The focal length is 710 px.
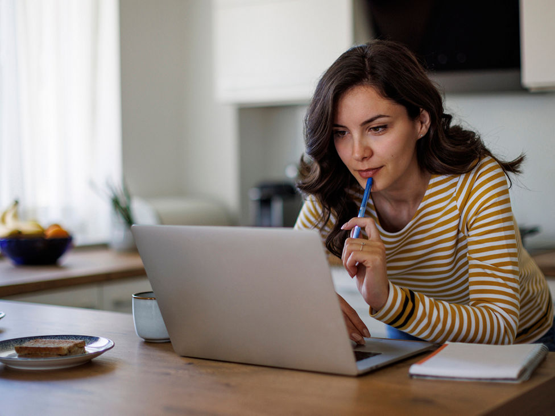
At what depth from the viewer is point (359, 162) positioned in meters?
1.33

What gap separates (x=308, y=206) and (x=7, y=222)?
4.57 ft

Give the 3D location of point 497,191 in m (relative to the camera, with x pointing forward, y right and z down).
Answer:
(1.29, 0.40, -0.03)

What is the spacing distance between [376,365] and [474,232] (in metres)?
0.40

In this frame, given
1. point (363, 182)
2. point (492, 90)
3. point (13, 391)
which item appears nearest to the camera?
point (13, 391)

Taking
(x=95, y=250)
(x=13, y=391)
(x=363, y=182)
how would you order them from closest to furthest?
1. (x=13, y=391)
2. (x=363, y=182)
3. (x=95, y=250)

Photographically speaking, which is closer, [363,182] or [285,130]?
[363,182]

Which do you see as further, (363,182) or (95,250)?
(95,250)

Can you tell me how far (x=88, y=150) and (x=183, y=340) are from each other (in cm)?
215

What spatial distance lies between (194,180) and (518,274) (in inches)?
92.4

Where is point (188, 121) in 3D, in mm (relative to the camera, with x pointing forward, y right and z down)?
(3441, -430, -419)

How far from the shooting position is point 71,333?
4.25ft

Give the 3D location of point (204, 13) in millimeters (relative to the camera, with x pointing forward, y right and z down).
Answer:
(3367, -343, -918)

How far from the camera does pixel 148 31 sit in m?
3.22

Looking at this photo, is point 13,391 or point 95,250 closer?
point 13,391

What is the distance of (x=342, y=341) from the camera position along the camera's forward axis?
934mm

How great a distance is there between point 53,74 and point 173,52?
619 millimetres

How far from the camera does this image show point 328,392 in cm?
88

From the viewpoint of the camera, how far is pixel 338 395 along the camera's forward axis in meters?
0.87

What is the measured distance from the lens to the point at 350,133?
135 centimetres

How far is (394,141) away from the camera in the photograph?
1330mm

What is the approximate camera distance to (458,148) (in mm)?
1372

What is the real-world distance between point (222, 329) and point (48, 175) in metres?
2.13
